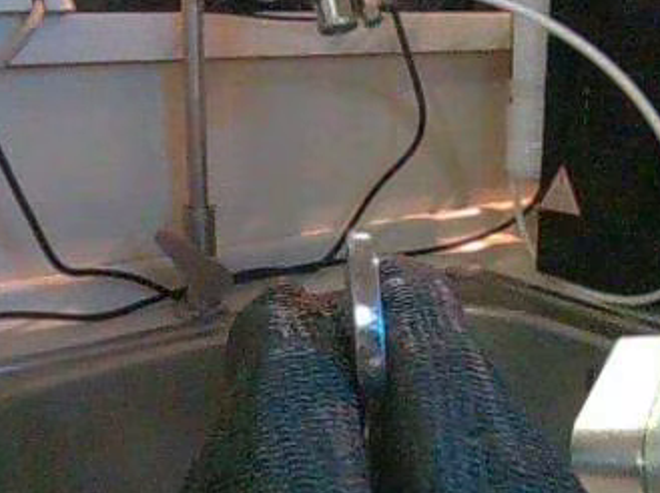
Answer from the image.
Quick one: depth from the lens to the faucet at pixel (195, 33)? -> 576 millimetres
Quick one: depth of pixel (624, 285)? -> 648 millimetres
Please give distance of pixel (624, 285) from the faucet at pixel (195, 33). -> 385 millimetres
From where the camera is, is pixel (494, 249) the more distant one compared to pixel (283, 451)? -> yes
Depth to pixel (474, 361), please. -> 79 millimetres
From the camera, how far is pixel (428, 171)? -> 795 millimetres
